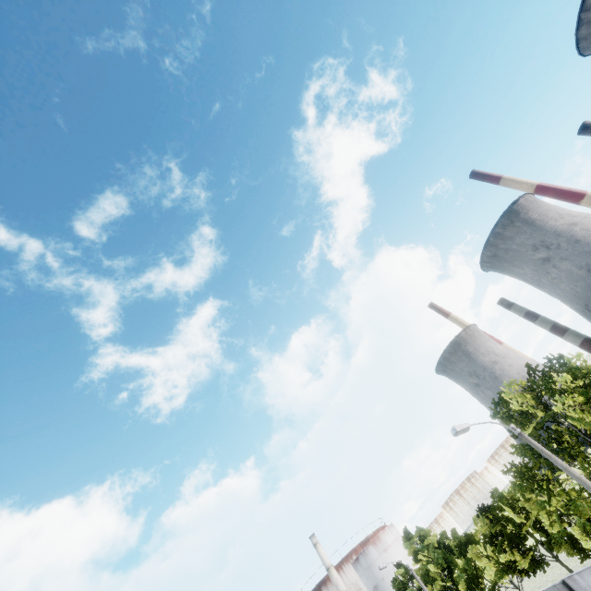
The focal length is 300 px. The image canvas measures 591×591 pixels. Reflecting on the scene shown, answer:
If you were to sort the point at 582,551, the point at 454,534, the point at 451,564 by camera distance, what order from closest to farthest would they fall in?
the point at 582,551, the point at 451,564, the point at 454,534

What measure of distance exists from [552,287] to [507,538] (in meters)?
77.5

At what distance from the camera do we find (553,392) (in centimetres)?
1589

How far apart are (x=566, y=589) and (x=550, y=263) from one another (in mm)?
81230

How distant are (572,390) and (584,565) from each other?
2637 centimetres

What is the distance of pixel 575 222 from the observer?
239 ft

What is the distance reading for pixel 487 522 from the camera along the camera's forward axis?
24344 mm

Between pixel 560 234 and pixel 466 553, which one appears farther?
pixel 560 234

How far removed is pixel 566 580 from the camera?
1517cm

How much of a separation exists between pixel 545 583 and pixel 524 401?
33341 millimetres

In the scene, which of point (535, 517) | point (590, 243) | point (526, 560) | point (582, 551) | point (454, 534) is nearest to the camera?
point (582, 551)

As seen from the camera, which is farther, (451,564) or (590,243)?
(590,243)

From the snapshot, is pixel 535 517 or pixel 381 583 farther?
pixel 381 583

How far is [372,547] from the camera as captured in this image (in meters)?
64.6

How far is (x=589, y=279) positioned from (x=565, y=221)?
633 inches

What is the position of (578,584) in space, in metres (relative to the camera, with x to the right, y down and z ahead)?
(14.07, 14.39, 14.69)

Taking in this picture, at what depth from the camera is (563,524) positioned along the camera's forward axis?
19578 mm

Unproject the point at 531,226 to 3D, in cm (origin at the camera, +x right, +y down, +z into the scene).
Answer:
(6208, -1810, 7775)

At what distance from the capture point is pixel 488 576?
24.4 metres

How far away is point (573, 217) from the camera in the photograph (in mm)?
73875

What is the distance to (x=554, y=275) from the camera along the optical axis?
74.6m

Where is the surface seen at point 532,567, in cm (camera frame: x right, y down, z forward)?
(1727, 1983, 2155)

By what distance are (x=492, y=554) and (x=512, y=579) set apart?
1662 millimetres
